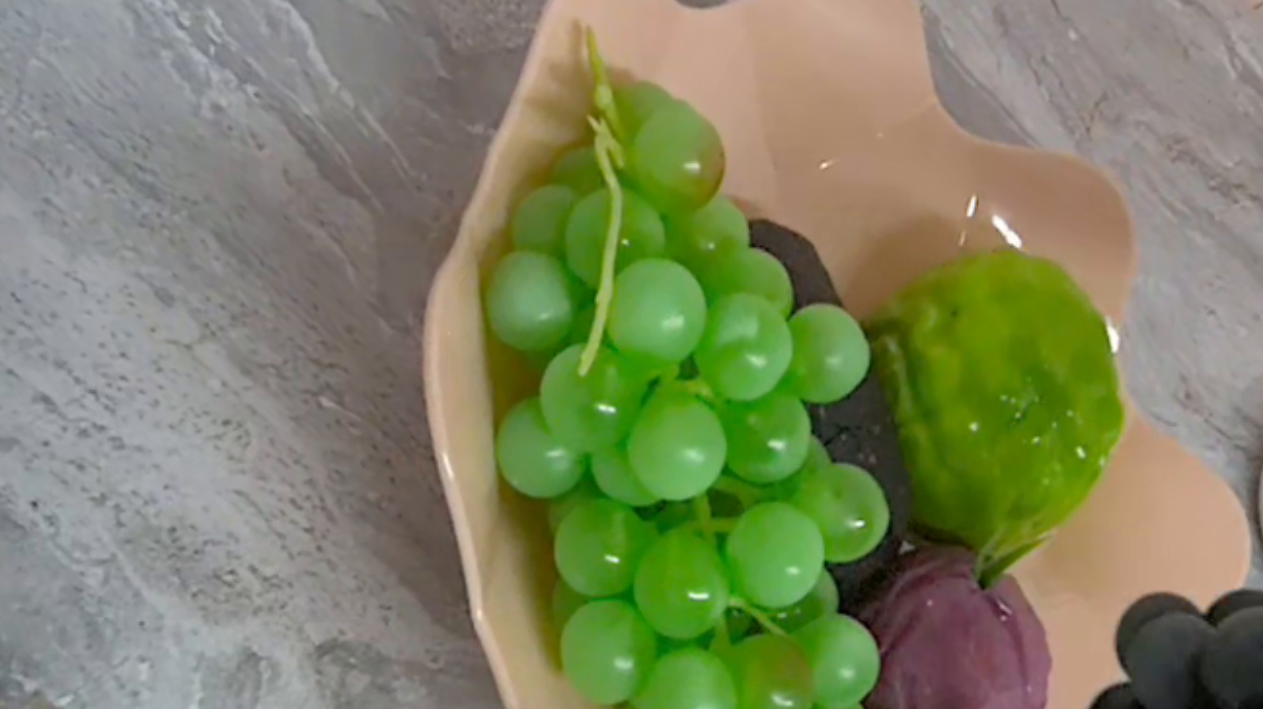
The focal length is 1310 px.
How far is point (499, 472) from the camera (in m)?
0.247
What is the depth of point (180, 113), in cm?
27.5
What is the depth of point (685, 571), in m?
0.243
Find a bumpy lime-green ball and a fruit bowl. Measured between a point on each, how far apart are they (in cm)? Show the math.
Bumpy lime-green ball: pixel (1000, 371), depth ≈ 29.9 cm
Fruit bowl: pixel (805, 61), depth ≈ 32.1 cm
Gap across the image ≈ 8.5 cm
Depth gap = 32.1 - 29.9 = 2.2 cm
Distance = sqrt(gap across the image^2 + depth gap^2) = sqrt(8.5^2 + 2.2^2) = 8.8 cm
